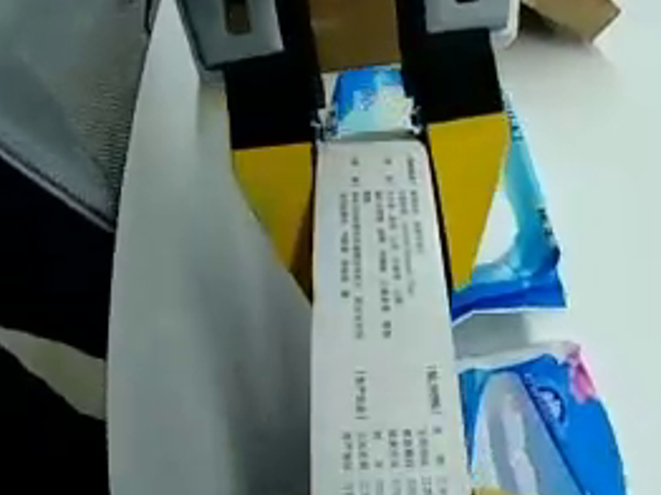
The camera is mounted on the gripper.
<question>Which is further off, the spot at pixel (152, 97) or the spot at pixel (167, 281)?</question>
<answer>the spot at pixel (152, 97)</answer>
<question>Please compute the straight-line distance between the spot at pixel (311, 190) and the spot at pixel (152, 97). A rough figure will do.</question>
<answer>0.33 meters</answer>
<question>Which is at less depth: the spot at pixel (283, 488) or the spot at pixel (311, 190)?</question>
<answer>the spot at pixel (311, 190)</answer>
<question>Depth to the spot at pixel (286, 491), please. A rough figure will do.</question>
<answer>0.23 meters</answer>
